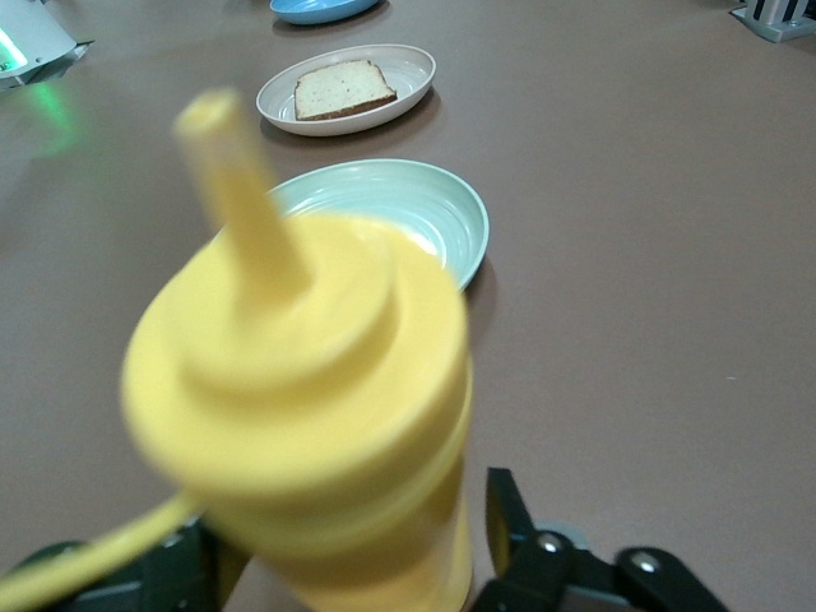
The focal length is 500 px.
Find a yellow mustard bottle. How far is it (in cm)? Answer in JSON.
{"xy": [296, 375], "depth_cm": 8.1}
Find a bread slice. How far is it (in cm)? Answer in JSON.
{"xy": [347, 88], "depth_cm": 53.4}
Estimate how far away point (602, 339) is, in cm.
27.8
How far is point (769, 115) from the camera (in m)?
0.41
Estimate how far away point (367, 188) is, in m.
0.40
